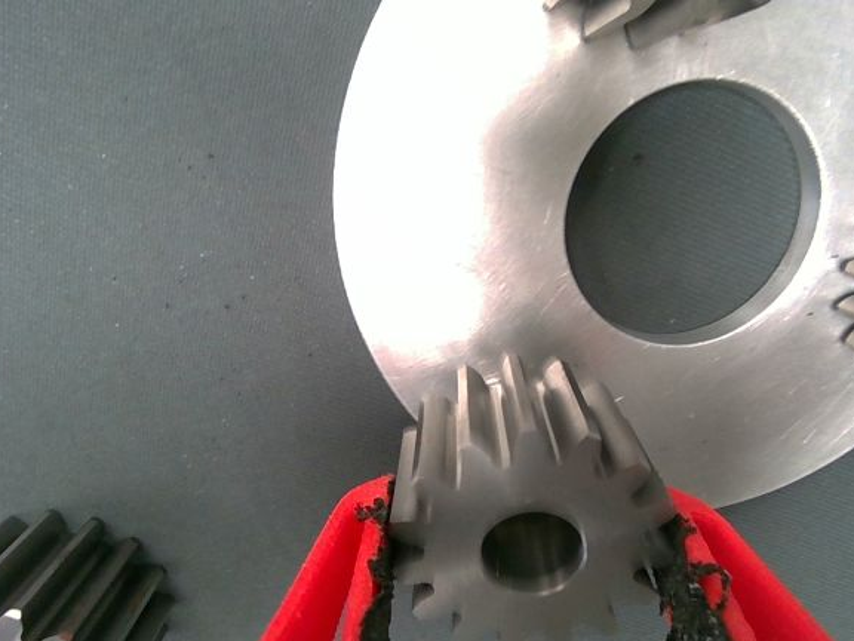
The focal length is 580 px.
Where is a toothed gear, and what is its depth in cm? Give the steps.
Pixel: (530, 508)
Edge pixels: (396, 483), (666, 519)
Apparent span = sqrt((666 - 396)**2 + (519 - 483)**2) = 272 px
Actual span ~ 3.9 cm
Depth = focal length * actual span / apparent span = 580 * 3.9 / 272 = 8.3 cm
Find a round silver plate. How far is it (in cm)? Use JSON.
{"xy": [481, 103], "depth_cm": 10.3}
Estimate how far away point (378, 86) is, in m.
0.102
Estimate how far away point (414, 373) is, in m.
0.122
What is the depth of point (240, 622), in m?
0.154
